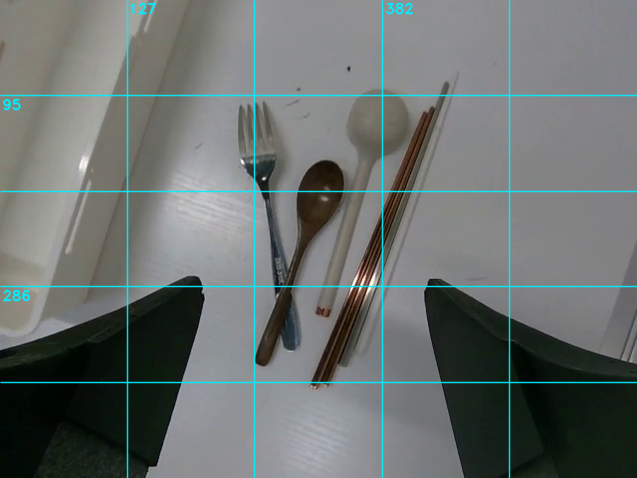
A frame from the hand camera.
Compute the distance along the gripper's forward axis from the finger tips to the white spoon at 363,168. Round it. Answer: Approx. 0.15 m.
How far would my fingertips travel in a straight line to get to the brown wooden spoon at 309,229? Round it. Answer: Approx. 0.15 m.
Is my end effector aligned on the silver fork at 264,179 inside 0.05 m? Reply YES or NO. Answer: NO.
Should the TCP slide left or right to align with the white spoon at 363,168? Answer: Right.
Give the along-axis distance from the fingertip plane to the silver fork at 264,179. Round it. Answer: Approx. 0.14 m.
